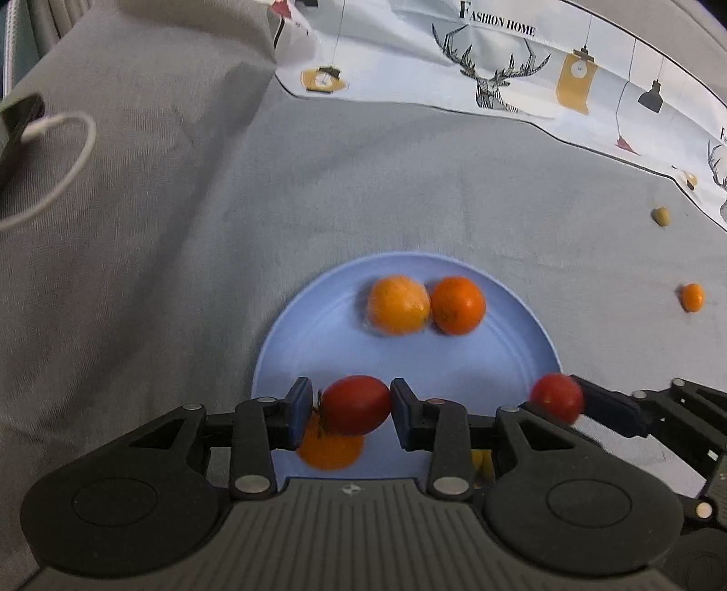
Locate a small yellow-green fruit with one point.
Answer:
(663, 216)

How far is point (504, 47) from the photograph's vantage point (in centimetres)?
35.0

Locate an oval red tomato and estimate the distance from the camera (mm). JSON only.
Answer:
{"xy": [356, 404], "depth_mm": 134}

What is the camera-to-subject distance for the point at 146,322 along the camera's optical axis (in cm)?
18.1

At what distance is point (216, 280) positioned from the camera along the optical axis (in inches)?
9.01

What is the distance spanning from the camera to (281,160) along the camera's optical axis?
0.289 meters

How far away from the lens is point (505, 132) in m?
0.336

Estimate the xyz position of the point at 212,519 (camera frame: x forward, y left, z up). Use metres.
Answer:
(0.048, 0.025, -0.039)

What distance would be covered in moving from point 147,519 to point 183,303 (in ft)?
0.632

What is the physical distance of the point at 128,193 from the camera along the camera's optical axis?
140 mm

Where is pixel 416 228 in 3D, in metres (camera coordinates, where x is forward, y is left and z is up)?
(0.268, -0.051, 0.061)

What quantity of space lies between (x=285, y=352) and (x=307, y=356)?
14 mm

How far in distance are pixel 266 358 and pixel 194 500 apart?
0.136 metres

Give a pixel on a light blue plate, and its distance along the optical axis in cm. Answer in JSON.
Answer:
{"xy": [513, 359], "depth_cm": 21.1}

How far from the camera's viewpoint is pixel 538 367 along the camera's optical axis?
0.203 metres

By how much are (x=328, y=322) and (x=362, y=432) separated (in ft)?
0.287

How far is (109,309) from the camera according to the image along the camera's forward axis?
14.0cm

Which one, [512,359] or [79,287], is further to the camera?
[512,359]

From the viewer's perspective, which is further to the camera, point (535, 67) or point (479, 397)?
point (535, 67)

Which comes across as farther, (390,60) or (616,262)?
(390,60)
